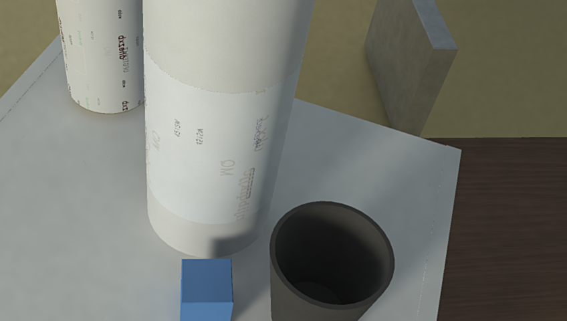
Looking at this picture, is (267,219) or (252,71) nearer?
(252,71)

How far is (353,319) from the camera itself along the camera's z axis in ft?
1.19

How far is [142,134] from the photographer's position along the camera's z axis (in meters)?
0.50

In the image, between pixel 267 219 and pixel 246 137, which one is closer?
pixel 246 137

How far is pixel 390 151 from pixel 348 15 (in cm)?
232.3

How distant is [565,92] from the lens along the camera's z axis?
2.63 m

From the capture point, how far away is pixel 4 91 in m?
2.18

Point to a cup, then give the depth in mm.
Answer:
[327, 263], 419 mm

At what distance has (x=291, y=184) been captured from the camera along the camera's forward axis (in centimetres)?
49.2

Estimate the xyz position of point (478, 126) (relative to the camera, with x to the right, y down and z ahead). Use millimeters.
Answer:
(738, -130, 2420)

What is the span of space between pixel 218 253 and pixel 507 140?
115.6cm

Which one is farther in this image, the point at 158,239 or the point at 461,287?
the point at 461,287

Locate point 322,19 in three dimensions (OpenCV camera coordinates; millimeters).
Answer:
(166, -601, 2718)

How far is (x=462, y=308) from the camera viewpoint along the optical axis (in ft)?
3.75

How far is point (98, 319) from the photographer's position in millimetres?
398

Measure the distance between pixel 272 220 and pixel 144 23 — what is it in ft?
0.63

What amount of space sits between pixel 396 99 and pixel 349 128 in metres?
1.79

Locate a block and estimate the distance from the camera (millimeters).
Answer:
[206, 289], 387 millimeters

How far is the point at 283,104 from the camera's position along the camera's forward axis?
0.35m
